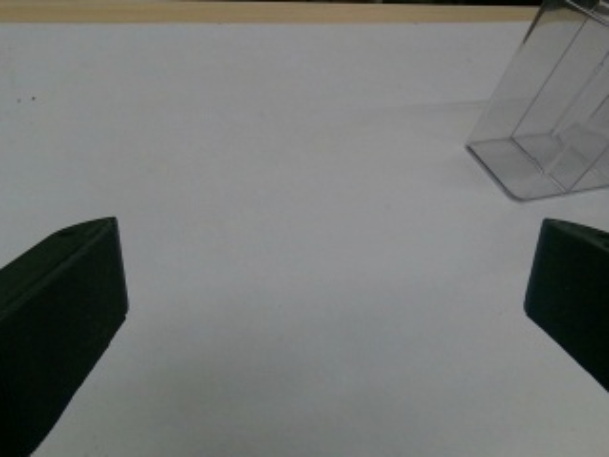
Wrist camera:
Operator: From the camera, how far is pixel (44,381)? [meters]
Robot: Approximately 0.062 meters
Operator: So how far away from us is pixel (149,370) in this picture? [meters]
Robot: Approximately 0.158 meters
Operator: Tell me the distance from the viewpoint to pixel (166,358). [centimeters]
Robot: Approximately 16.3 centimeters
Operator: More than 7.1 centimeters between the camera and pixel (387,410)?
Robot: Yes
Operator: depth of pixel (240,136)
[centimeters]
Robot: Approximately 26.2 centimeters
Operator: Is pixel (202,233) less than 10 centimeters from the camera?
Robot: No
